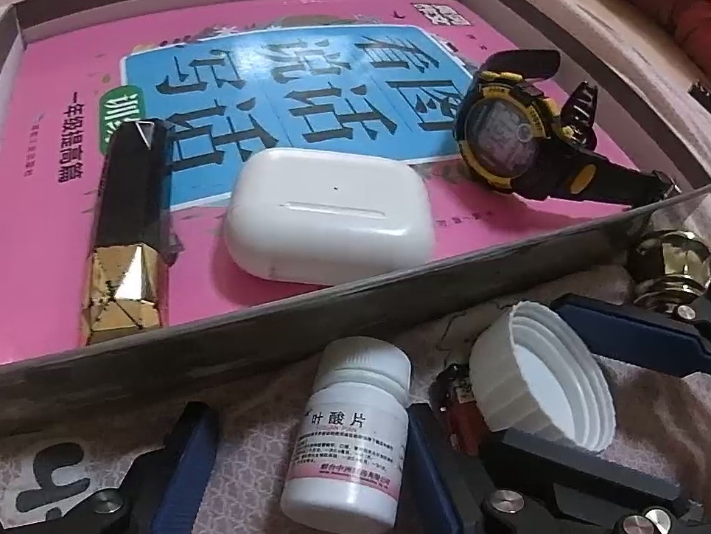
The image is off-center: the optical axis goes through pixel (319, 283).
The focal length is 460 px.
> where is the black-and-gold lipstick relative to the camera? answer as x, y, z in cm, using x right, y down, z forward.
(-4.9, -1.6, 10.9)
> Measured from the camera, what are the coordinates of the black-and-yellow watch along x right, y down, z forward? Please use cm.
(6.8, -5.5, 13.7)
> camera frame is x right, y down, z forward. where is the white pill bottle, in cm?
(0.7, 3.2, 9.8)
